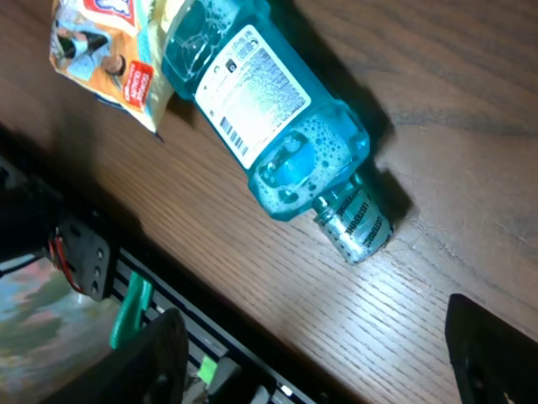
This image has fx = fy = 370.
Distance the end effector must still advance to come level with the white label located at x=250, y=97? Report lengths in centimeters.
approx. 12.7 cm
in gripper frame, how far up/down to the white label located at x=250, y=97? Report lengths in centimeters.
4.1 cm up
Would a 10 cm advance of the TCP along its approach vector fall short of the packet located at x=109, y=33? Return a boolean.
true
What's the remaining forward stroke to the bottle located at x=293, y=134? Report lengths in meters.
approx. 0.111 m
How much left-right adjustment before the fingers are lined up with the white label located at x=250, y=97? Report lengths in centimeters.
3.0 cm to the left
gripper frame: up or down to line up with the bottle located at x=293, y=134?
up
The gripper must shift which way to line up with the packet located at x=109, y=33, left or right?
left
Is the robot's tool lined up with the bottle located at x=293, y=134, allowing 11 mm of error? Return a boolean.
false
